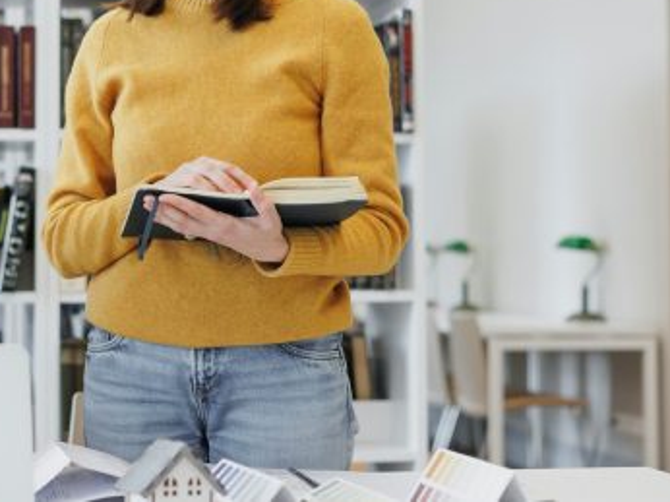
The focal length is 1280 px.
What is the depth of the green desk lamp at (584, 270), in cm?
478.1
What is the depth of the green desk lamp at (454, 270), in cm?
603.5
